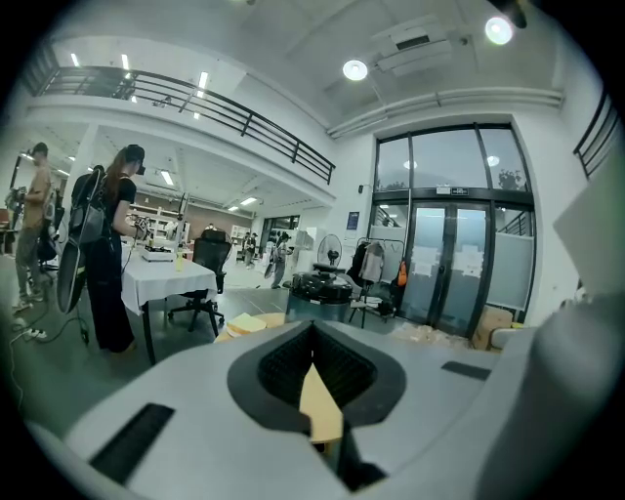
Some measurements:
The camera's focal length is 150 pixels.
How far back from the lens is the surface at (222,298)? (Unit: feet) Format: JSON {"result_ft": 7.2}
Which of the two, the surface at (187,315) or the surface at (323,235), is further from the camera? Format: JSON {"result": "surface at (323,235)"}
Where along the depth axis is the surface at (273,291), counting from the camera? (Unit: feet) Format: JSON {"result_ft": 10.6}
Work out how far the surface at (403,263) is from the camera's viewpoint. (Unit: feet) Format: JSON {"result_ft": 8.2}
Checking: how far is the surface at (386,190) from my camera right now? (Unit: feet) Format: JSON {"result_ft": 10.6}
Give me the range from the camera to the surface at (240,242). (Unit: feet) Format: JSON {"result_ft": 17.9}
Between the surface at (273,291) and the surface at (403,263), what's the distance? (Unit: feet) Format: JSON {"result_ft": 9.1}
